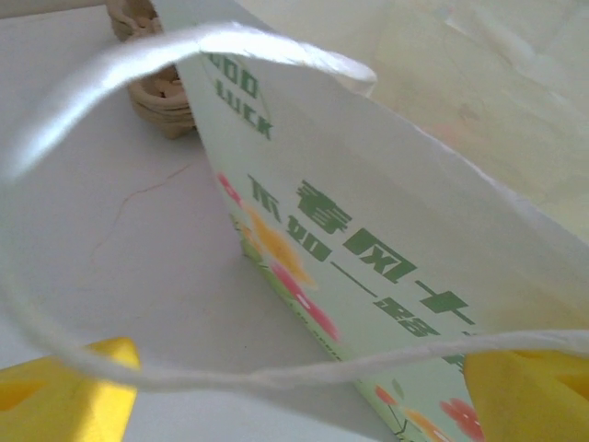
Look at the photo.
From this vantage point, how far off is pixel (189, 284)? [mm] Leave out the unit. 305
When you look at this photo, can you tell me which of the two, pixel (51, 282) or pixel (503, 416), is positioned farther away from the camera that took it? pixel (51, 282)
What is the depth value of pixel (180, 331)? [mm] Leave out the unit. 285
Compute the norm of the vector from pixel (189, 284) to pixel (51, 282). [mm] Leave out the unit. 107
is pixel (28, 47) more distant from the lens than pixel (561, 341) Yes.
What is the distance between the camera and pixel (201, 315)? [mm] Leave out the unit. 294
